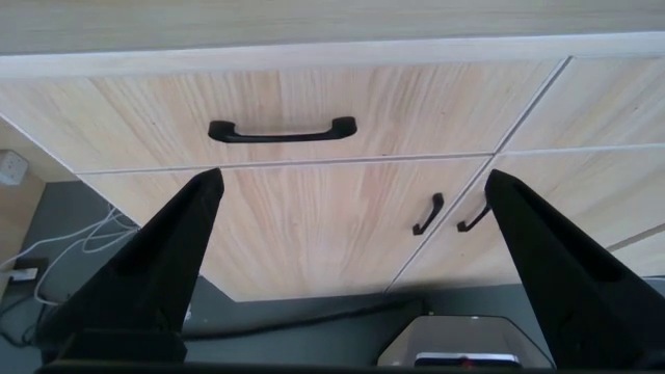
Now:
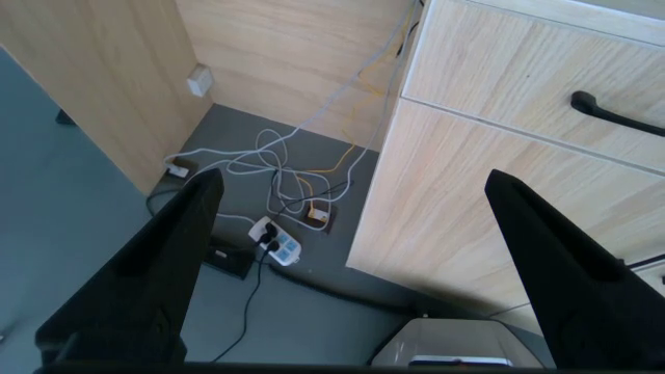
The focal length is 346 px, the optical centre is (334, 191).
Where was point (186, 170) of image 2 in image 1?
[34, 270]
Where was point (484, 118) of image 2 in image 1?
[170, 167]
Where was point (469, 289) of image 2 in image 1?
[346, 283]
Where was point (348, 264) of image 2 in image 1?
[233, 301]
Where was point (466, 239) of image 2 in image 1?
[292, 253]
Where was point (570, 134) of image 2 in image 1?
[254, 155]
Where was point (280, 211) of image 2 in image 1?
hidden
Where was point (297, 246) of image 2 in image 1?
hidden
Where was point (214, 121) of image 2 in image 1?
[51, 203]
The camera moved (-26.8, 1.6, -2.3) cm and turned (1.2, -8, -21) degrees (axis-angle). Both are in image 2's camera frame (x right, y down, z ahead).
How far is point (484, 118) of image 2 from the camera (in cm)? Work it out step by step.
In image 1: (170, 167)
Lens distortion: small
With the camera's turn undone = (170, 167) rotated by (-1.2, 8, 21) degrees = (242, 130)
Shift in x = 242 - 484 = -242 px
Pixels from centre = 242 - 334 = -92 px
Depth = (focal length × move right - pixels from centre × move ahead) / shift = (346 × (-26.8) - (-92) × (-2.3)) / (-242) = (-9272.8 - 211.6) / (-242) = -9484.4 / (-242) = 39.2 cm
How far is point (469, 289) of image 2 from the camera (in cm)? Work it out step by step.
In image 1: (346, 283)
Lens distortion: small
With the camera's turn undone = (346, 283) rotated by (-1.2, 8, 21) degrees = (358, 298)
Shift in x = 358 - 469 = -111 px
Pixels from centre = 358 - 334 = 24 px
Depth = (focal length × move right - pixels from centre × move ahead) / shift = (346 × (-26.8) - 24 × (-2.3)) / (-111) = (-9272.8 - (-55.2)) / (-111) = -9217.6 / (-111) = 83.0 cm
